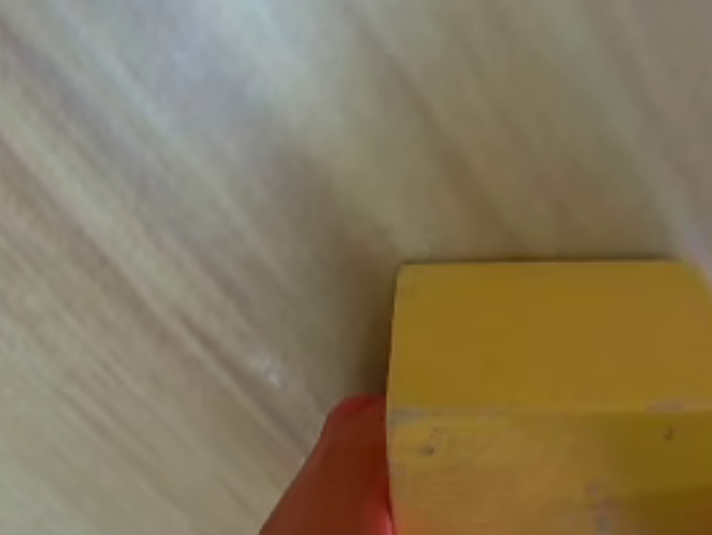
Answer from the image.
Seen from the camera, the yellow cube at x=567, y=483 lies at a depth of 11 cm.
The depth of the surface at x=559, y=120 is 13 cm.
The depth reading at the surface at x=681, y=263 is 14 cm.
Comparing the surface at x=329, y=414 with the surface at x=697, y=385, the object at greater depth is the surface at x=329, y=414.
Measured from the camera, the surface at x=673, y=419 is 11 cm away.
